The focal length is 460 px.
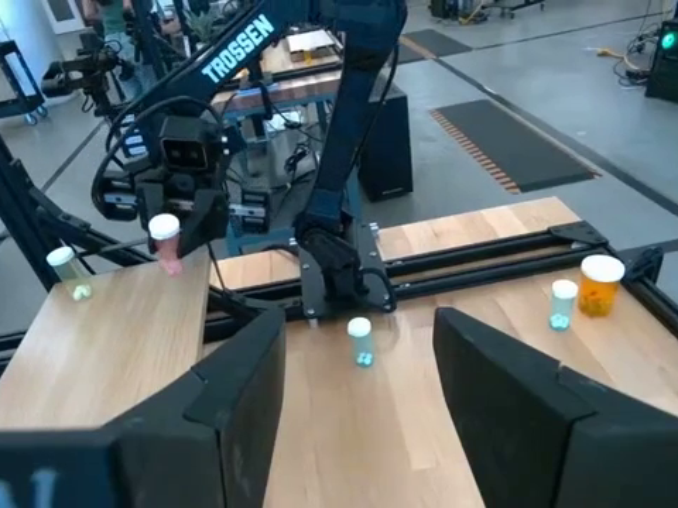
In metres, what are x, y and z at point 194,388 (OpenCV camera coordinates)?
(-0.021, 0.019, 0.065)

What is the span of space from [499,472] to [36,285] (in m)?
2.86

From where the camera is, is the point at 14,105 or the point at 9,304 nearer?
the point at 9,304

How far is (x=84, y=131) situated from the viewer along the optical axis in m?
4.20

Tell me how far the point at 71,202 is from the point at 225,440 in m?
3.46

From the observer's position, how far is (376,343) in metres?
0.60

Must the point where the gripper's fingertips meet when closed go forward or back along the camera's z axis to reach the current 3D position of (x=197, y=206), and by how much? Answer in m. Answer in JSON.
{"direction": "forward", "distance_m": 0.352}

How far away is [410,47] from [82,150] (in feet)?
12.70

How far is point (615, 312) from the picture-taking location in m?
0.59

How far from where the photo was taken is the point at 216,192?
0.47m

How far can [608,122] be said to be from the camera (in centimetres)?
317.1

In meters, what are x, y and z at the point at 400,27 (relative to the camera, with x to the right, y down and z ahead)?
(0.062, -0.228, 0.458)

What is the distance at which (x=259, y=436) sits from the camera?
7.5cm

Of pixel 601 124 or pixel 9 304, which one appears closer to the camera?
pixel 9 304

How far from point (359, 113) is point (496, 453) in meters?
0.48

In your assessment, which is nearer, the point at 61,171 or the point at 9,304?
the point at 9,304

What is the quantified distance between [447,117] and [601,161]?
1244mm

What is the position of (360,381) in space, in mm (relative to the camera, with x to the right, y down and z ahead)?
(26, 155, 556)

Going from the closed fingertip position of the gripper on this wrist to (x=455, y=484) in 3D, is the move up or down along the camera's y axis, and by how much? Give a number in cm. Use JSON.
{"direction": "down", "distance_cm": 20.5}

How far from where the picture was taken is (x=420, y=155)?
3.12m

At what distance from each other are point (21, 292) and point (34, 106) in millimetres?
3224

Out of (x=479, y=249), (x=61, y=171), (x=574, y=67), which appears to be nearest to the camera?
(x=479, y=249)

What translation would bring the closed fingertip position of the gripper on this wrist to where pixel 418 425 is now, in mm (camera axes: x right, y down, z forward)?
(79, 169, 389)

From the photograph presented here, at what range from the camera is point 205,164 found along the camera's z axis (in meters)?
0.48

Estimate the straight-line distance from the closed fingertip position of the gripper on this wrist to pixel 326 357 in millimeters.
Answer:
500

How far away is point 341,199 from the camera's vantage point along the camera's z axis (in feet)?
1.94

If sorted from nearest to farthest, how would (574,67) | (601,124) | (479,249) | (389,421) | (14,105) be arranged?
(389,421) < (479,249) < (601,124) < (574,67) < (14,105)
